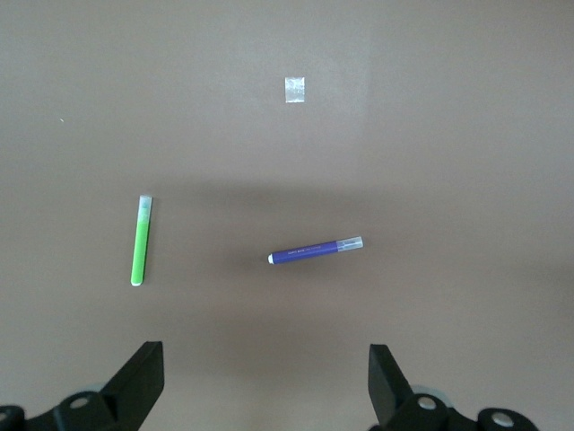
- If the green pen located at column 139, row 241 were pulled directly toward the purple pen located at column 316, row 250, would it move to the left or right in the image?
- Right.
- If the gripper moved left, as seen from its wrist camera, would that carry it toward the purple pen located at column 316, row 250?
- No.
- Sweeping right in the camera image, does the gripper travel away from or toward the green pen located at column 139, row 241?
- Away from.
